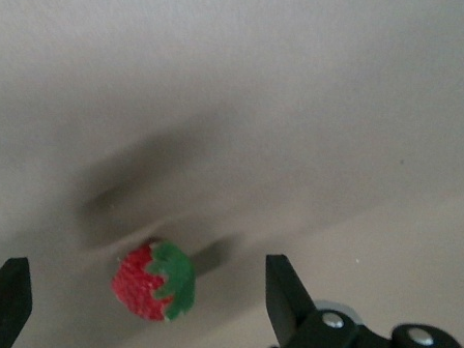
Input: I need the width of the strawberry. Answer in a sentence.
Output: A gripper closing on the strawberry needs an opening of about 34 mm.
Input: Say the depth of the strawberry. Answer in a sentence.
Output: The strawberry is at a depth of 165 mm.
